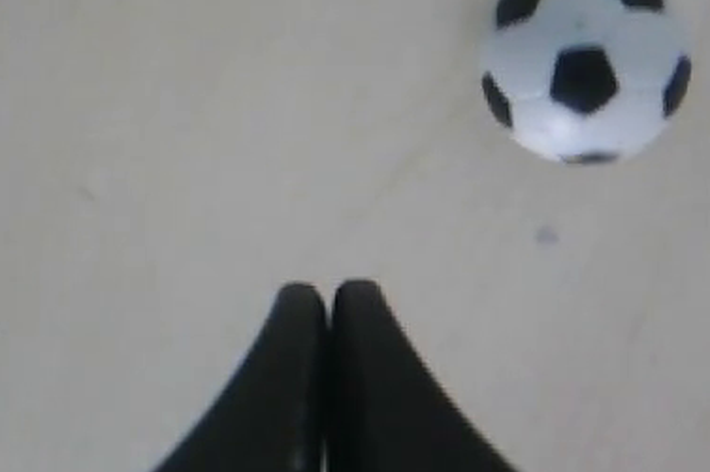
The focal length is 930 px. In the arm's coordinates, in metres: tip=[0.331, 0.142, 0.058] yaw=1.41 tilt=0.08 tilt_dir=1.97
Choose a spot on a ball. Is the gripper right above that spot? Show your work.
Ball: pixel (582, 57)
Going straight down, the gripper lands at: (309, 166)
Error right in the picture ≈ 0.038 m
Error up in the picture ≈ 0.032 m
Picture right, in the arm's axes = (cos(yaw), sin(yaw)) = (cos(1.41), sin(1.41)) = (0.160, 0.987)
Picture up, in the arm's axes = (-sin(yaw), cos(yaw)) = (-0.987, 0.160)
Move = error right * picture right + error up * picture up = 0.038 * (0.160, 0.987) + 0.032 * (-0.987, 0.160) = (-0.026, 0.043) m
Target = tip + move = (0.331, 0.142) + (-0.026, 0.043) = (0.305, 0.185) m
Distance to move = sqrt((-0.026)^2 + 0.043^2) = 0.050 m
Lined up (within 0.02 m)? 0.050 >= 0.02, so no
